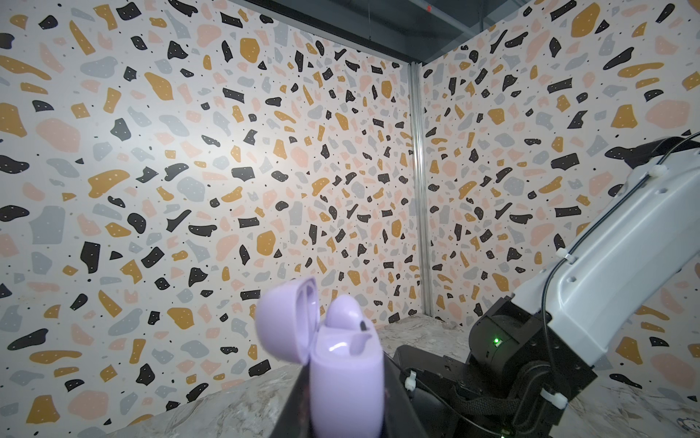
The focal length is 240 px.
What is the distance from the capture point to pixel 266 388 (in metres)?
0.599

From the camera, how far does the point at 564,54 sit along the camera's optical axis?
2.096 ft

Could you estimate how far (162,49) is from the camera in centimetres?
55.1

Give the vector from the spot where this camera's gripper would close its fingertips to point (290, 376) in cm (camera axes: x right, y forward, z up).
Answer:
(-14.1, 54.2, -30.1)

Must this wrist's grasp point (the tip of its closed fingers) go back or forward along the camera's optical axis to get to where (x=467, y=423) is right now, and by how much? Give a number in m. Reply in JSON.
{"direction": "forward", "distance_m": 0.122}

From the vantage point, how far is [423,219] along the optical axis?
1007mm

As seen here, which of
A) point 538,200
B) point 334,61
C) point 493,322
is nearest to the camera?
point 493,322

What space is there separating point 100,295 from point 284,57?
708 millimetres

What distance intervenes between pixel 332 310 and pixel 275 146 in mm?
684

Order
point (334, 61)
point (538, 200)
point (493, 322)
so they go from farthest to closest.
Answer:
point (334, 61) > point (538, 200) > point (493, 322)

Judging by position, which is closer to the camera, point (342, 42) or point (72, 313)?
point (72, 313)

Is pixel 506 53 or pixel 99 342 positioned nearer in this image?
pixel 99 342

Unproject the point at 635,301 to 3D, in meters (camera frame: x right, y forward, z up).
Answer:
(0.234, 0.198, -0.052)

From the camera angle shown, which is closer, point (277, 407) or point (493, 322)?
point (493, 322)

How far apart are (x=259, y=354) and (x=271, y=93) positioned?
67.9 cm

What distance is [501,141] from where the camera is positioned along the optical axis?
2.528 ft

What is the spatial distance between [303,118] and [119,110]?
42.3 centimetres

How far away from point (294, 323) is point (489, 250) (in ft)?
2.940

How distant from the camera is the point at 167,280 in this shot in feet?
1.868

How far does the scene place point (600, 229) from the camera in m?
0.223

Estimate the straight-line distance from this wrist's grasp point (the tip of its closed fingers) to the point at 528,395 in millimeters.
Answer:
193

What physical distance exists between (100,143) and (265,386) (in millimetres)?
616

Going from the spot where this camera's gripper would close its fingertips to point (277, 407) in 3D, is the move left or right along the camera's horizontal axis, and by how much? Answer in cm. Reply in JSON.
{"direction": "left", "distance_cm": 14.6}

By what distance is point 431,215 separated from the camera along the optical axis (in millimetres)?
992

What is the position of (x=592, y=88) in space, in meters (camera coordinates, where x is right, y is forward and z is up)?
(0.606, 0.600, 0.327)

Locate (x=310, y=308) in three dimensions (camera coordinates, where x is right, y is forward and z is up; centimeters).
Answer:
(-1.2, 8.8, -2.6)

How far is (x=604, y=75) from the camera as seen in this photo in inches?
22.95
